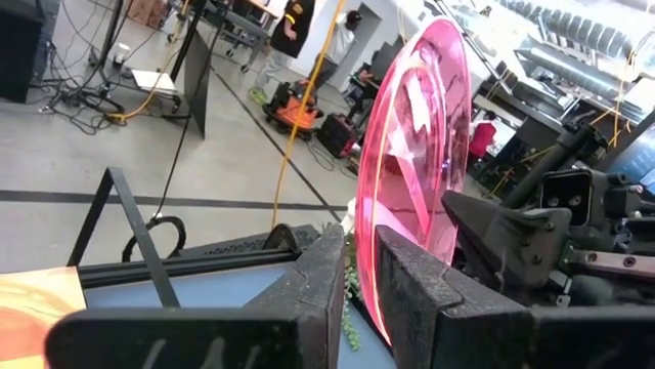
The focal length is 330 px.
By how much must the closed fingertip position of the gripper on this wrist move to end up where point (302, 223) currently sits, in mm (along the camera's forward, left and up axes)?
(2430, 224, -258)

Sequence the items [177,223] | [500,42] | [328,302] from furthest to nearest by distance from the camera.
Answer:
[500,42], [177,223], [328,302]

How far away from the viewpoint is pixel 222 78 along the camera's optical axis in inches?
160.38

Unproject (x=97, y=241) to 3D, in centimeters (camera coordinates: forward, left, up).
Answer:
(141.5, 100.4, -23.2)

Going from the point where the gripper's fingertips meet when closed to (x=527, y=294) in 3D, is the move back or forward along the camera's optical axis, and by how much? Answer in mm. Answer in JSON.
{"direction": "forward", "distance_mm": 115}

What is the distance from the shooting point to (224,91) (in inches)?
151.56

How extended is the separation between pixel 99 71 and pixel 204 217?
57.54 inches

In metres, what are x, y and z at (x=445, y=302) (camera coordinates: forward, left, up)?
(0.061, -0.021, -0.021)

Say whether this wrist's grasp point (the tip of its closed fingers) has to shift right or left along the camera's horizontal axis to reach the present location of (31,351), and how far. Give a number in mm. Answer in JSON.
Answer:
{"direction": "left", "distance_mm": 257}

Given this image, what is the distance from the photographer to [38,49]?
1750 millimetres

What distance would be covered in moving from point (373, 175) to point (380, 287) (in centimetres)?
3.7

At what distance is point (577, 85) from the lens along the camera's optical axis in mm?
4174

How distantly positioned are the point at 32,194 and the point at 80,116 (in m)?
0.81

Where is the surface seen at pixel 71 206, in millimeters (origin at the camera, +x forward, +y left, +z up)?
(1487, 1177, -86)

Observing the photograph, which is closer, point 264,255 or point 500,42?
point 264,255

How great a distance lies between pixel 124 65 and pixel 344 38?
254.5 cm

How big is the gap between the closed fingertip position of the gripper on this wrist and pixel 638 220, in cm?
19.5

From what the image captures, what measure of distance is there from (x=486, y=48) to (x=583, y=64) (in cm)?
119.6

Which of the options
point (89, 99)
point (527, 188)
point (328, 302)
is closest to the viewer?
point (328, 302)

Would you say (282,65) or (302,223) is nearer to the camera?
(302,223)

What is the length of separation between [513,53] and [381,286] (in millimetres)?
5426

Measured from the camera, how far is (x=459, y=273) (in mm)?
73

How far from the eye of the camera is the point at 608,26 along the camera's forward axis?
3422 millimetres

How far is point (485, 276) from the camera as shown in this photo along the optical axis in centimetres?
24.0

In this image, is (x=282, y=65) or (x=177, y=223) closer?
(x=177, y=223)

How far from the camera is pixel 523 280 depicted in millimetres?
218

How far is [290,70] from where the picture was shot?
166.78 inches
